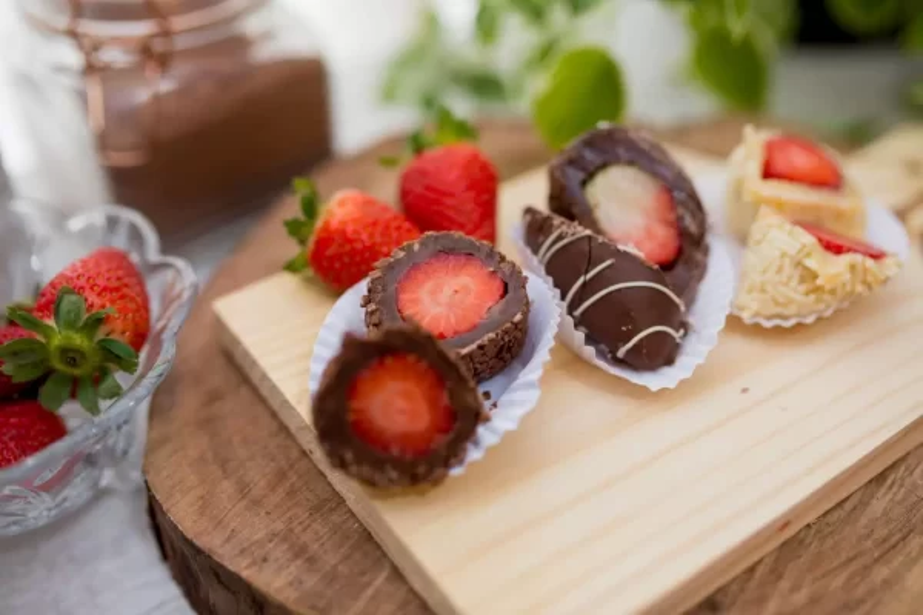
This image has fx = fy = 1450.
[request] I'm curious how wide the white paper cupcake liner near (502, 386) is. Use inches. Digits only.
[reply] 2.5
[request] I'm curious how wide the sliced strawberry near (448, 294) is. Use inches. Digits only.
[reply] 1.2
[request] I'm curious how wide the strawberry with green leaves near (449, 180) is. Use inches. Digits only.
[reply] 1.2
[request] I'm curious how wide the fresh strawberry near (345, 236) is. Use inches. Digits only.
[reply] 1.2
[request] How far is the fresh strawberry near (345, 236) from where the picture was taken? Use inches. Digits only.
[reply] 17.5
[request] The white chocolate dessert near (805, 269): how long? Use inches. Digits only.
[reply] 1.9
